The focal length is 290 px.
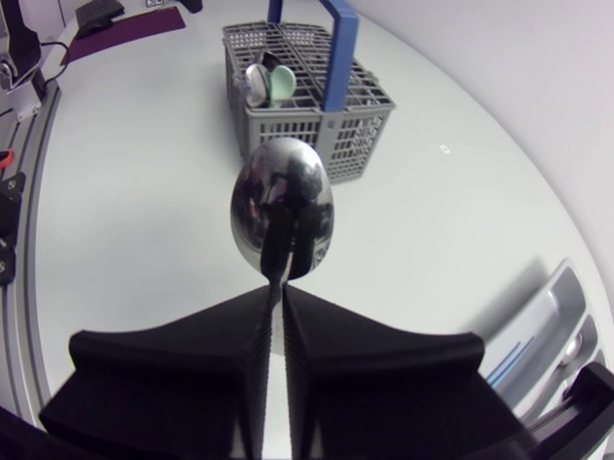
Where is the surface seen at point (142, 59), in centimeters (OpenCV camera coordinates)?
(-33.7, -35.6, 45.8)

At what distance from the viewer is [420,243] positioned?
1.087ft

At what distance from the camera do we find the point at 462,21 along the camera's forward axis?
49.6 cm

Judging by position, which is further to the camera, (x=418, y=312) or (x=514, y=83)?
(x=514, y=83)

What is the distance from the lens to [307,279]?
287mm

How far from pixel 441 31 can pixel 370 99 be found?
57.1 cm

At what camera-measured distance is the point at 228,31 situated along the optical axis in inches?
12.12

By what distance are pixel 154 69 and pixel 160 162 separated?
0.882 feet

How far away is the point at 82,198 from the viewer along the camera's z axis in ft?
0.932

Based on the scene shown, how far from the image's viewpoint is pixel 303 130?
250 millimetres

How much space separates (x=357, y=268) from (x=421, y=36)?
714mm

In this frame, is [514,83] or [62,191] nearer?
[62,191]

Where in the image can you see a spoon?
(283, 210)

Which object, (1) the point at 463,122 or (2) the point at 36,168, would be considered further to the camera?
(1) the point at 463,122

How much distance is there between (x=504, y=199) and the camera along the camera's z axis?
1.324ft

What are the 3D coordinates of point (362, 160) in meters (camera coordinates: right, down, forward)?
(0.064, -0.078, 0.320)

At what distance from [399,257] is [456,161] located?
22.7cm

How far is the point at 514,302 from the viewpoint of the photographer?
310 millimetres
